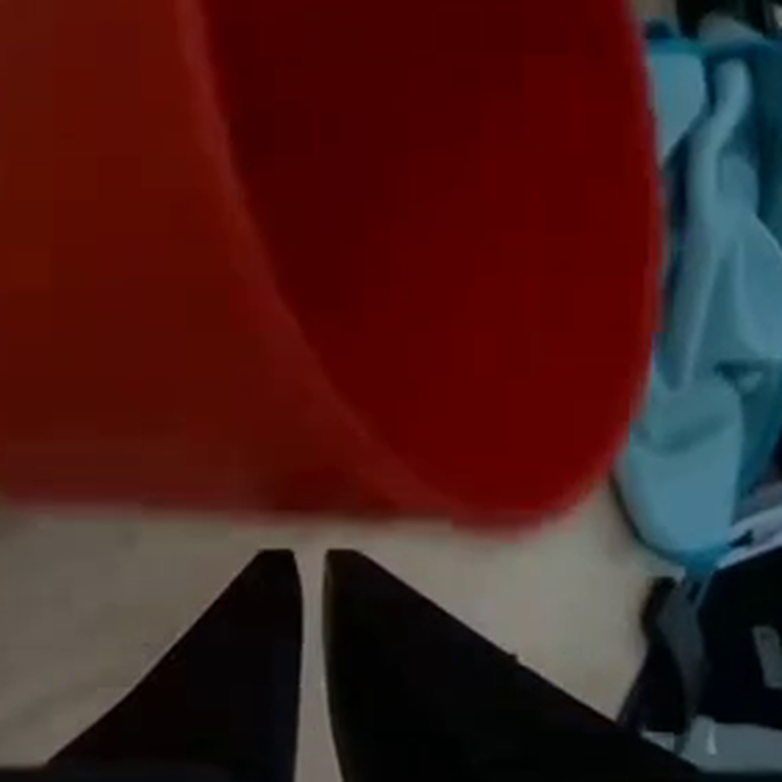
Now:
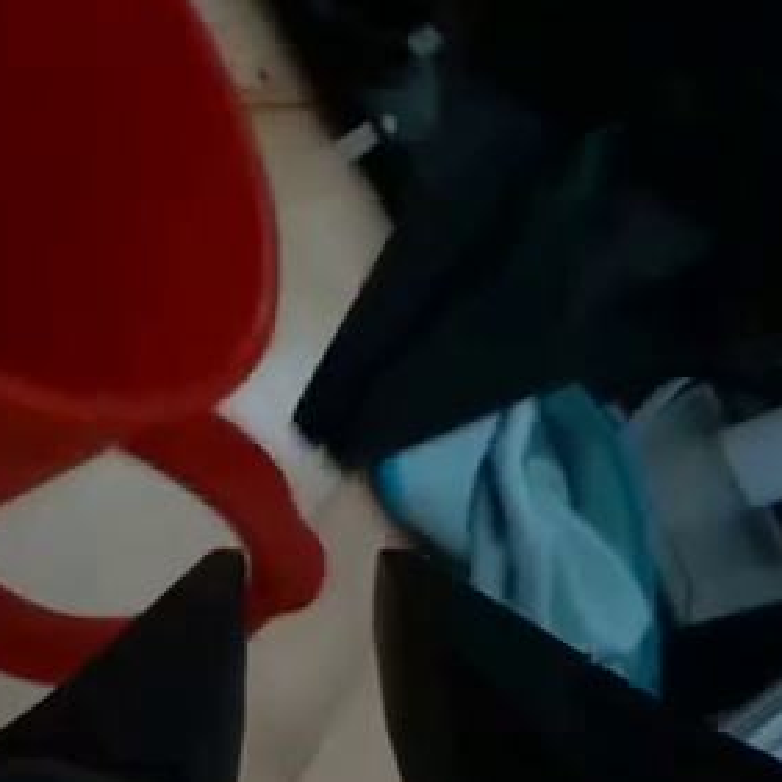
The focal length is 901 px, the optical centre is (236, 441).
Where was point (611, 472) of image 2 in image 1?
out of view
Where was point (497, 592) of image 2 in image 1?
[657, 283]
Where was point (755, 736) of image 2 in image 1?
out of view
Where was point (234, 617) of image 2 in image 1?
on the gripper
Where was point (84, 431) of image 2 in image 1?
moved
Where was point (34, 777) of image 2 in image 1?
on the gripper
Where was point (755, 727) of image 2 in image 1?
out of view
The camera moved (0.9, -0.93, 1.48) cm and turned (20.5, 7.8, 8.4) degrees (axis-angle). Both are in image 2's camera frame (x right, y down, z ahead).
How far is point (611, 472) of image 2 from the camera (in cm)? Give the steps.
In image 1: out of view, so can't triangulate
Depth by eye ≈ 38.6 cm
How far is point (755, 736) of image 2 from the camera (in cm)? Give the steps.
In image 1: out of view, so can't triangulate
Depth by eye ≈ 38.5 cm
